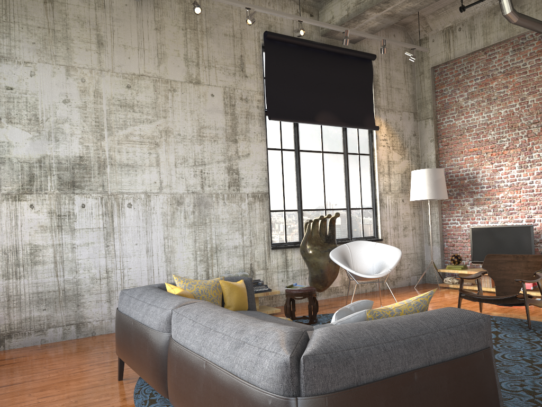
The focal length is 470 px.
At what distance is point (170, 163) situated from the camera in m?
6.78

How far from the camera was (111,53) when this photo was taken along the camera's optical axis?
6.39 metres

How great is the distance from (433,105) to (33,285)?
7.81m

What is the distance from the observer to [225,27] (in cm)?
735

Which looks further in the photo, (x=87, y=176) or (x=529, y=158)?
(x=529, y=158)

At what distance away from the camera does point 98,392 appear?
12.8 feet

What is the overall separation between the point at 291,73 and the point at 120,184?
11.5ft

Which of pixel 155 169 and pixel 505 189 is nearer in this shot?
pixel 155 169

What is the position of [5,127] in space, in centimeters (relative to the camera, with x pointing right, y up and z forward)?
(-321, 109, 567)

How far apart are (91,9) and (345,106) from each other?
4.50 metres

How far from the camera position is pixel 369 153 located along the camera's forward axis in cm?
908

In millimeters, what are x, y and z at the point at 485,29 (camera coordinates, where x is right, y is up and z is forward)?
(3845, 3386, 8405)

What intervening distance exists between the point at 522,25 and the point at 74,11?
6.26 meters

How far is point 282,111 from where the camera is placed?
7858 millimetres

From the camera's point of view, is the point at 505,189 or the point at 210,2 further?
the point at 505,189

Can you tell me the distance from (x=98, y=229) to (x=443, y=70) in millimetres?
7189

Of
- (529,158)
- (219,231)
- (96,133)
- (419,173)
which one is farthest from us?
(419,173)

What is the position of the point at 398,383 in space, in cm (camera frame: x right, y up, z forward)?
(54, -70, 199)

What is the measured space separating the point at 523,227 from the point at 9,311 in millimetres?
7678

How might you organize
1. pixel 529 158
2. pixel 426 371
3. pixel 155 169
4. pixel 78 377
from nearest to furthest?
1. pixel 426 371
2. pixel 78 377
3. pixel 155 169
4. pixel 529 158

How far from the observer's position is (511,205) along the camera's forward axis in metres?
8.22

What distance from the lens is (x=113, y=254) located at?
6294mm

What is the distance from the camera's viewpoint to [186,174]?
6.91 metres
